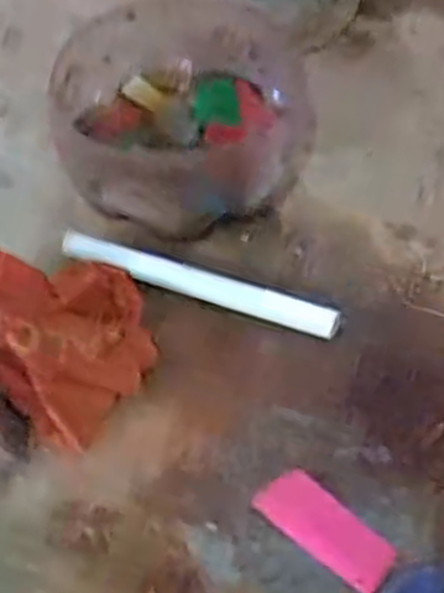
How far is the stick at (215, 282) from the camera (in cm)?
78.1
